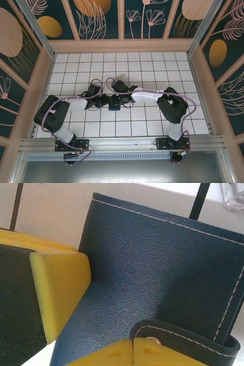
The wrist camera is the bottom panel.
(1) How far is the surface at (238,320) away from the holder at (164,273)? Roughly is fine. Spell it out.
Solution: Four centimetres.
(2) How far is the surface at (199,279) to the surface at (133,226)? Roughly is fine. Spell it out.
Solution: Four centimetres.
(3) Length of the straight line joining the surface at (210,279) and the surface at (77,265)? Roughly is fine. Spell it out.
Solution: Five centimetres.
